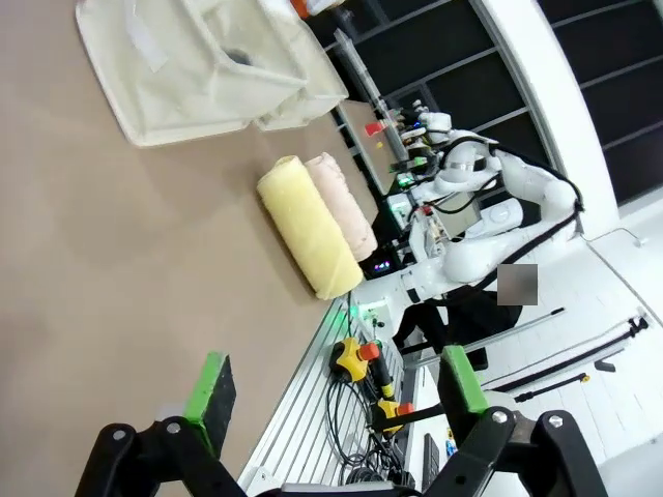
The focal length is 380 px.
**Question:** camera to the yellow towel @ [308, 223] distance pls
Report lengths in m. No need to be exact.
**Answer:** 0.53 m.

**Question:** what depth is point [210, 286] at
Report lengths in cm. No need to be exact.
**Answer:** 38 cm.

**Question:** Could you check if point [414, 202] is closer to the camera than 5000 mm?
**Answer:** Yes.

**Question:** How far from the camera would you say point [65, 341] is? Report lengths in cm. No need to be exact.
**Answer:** 21 cm.

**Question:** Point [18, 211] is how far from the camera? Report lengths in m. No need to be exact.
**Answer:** 0.21 m.

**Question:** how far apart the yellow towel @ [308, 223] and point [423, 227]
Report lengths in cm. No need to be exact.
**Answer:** 232 cm.

